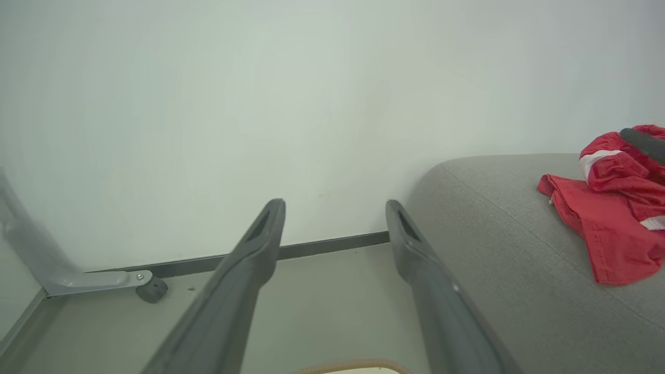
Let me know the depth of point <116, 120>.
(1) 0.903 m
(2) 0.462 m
(2) 0.462 m

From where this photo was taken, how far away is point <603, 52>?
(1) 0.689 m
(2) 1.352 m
(1) 0.689 m

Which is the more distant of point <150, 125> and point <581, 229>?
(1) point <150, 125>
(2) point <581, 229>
(1) point <150, 125>

